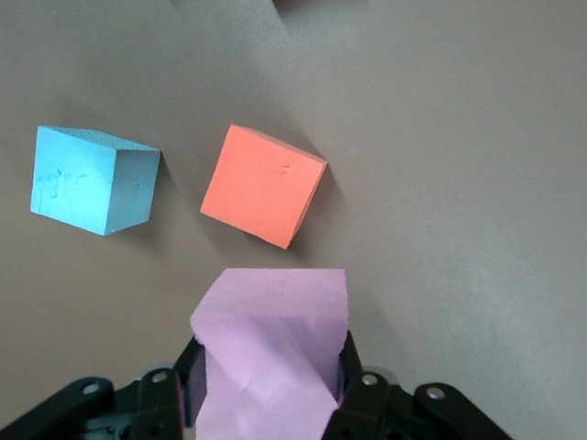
- Give the depth of the point at column 235, row 205 relative to the camera. (Unit: cm)
= 22.6
- What distance separates the point at column 169, row 112 from the camera in cm?
= 28.1
- Assess if the orange block is at a larger distance from the camera than the point at column 185, row 364. Write 1 for yes and 0 for no.
= 1
- Where in the image do you see a pink block, and how far from the camera (in cm)?
= column 272, row 353, 13.8 cm
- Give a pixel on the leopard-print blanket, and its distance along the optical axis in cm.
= Not found.
